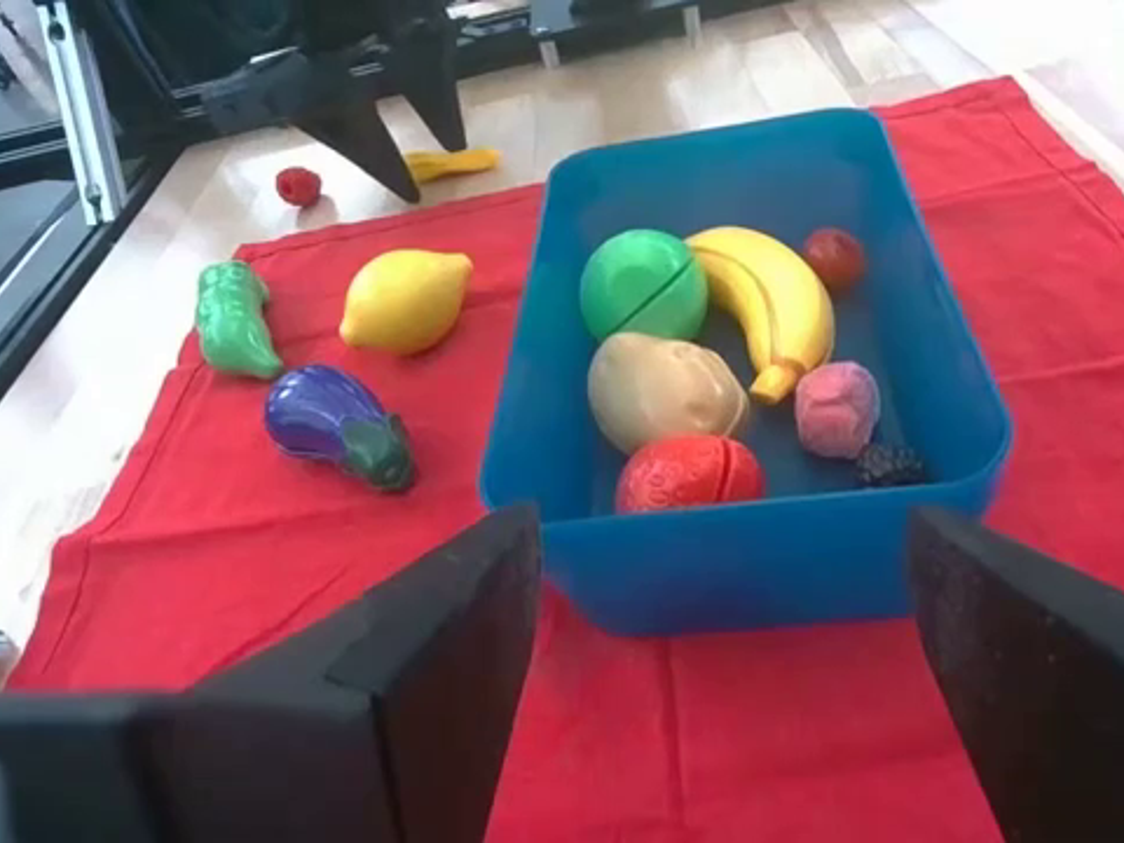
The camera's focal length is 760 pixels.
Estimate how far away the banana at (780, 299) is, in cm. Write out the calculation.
Real size ≈ 3.3 cm
Endpoints: (737, 318), (821, 282)
Size in pixels = √((821 − 737)² + (318 − 282)²) = 91 px
Distance from the camera = focal length × real size ÷ size in pixels = 760 × 3.3 ÷ 91 = 27.6 cm
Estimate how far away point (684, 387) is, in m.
0.24
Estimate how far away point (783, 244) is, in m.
0.32
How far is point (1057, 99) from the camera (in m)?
0.39
